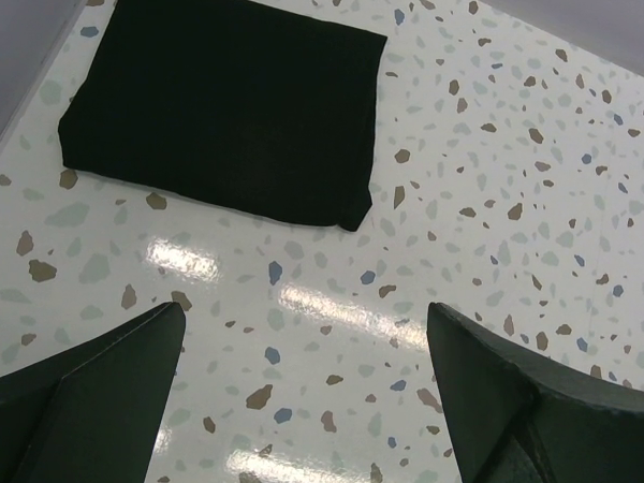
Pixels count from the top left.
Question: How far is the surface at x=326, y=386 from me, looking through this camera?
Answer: 37.1 cm

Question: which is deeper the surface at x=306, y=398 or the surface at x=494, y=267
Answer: The surface at x=494, y=267

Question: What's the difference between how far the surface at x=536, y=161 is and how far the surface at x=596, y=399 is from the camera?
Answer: 40.5 cm

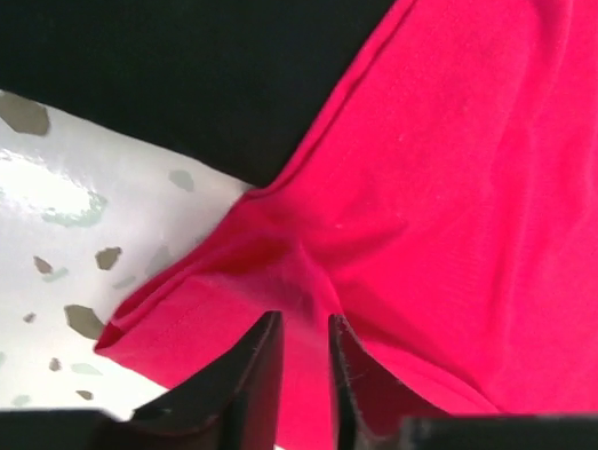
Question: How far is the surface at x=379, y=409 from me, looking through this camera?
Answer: 7.1 cm

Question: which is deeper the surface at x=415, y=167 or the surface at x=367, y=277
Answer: The surface at x=367, y=277

